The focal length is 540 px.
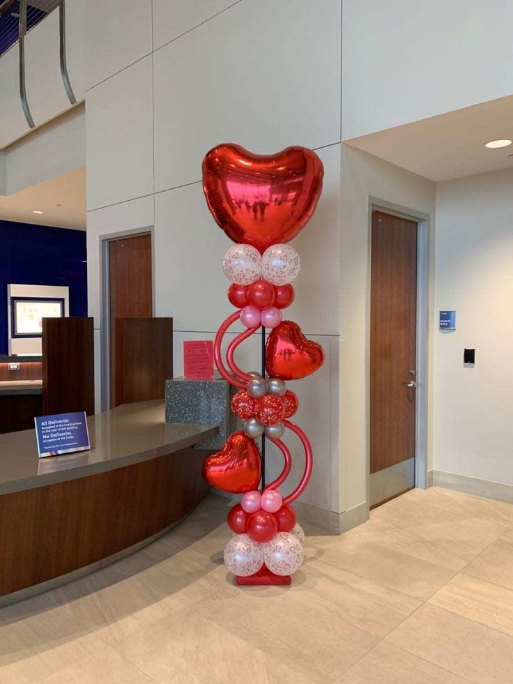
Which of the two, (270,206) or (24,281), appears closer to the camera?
(270,206)

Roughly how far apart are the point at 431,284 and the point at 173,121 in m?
2.42

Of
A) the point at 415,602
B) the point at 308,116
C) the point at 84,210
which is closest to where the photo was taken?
the point at 415,602

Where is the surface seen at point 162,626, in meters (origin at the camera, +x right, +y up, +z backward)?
(-0.41, -1.26, -2.39)

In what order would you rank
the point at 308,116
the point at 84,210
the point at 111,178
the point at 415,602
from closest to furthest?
1. the point at 415,602
2. the point at 308,116
3. the point at 111,178
4. the point at 84,210

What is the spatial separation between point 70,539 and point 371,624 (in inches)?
58.4

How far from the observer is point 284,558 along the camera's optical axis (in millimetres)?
2699

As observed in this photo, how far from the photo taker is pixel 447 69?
2.83 metres

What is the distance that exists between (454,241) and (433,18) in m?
1.65

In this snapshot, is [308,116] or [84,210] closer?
[308,116]

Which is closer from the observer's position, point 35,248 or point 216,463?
point 216,463

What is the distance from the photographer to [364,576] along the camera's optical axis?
285 cm

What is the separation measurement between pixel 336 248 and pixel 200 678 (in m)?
2.34

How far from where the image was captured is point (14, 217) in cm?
912

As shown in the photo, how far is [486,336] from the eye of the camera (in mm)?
3969

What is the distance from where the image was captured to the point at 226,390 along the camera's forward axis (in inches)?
129

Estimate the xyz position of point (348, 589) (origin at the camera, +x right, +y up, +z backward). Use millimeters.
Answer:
(460, -1243, -2713)

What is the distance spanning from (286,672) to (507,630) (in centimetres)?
102

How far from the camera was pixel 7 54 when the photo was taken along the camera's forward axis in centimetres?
689

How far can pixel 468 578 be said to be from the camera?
2.83 m

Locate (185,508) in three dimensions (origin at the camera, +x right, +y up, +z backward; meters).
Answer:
(-0.46, -1.08, -3.50)

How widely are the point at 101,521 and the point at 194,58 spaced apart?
3.38 m

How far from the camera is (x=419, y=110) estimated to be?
2939 mm
